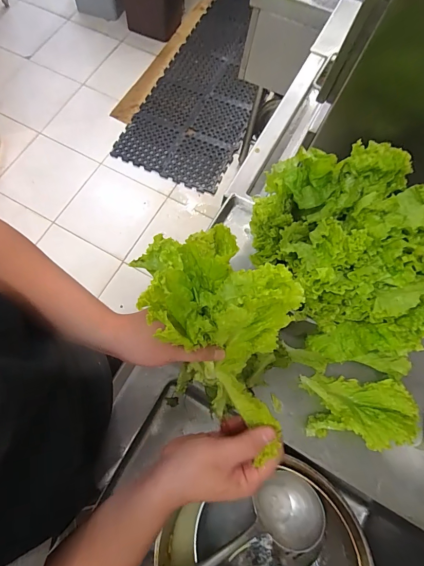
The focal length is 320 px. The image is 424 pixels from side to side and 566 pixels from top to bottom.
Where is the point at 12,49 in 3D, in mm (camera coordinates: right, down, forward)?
(-1139, -1326, 1664)

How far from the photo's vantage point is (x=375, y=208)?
362 mm

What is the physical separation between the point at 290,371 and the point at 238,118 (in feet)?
5.147

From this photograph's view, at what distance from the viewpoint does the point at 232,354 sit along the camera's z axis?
0.330 metres

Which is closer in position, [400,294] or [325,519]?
[400,294]

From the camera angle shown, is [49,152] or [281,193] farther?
[49,152]

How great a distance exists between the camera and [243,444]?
0.298 meters

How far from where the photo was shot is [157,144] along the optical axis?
5.362 feet

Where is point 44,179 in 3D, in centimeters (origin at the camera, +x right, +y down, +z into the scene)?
(-85.8, -52.8, 151.2)

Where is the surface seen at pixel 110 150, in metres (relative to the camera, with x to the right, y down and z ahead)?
(-0.541, -0.686, 1.594)

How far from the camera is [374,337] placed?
36.7 centimetres

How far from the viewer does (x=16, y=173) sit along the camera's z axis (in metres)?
1.473

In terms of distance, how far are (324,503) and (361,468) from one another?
8.65 inches

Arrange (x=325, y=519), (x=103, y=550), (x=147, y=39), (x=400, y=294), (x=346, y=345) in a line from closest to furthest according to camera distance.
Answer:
(x=103, y=550) < (x=400, y=294) < (x=346, y=345) < (x=325, y=519) < (x=147, y=39)

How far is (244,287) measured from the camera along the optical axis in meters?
0.278

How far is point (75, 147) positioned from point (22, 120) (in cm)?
32.4

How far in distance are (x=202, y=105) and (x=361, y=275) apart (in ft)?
5.568

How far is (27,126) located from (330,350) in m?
1.840

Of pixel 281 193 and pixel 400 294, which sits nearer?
pixel 400 294

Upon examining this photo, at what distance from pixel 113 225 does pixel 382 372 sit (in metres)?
1.263

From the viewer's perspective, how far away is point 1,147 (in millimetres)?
1454

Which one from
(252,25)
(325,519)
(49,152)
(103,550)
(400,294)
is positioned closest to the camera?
(103,550)

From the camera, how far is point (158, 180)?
1.576 m
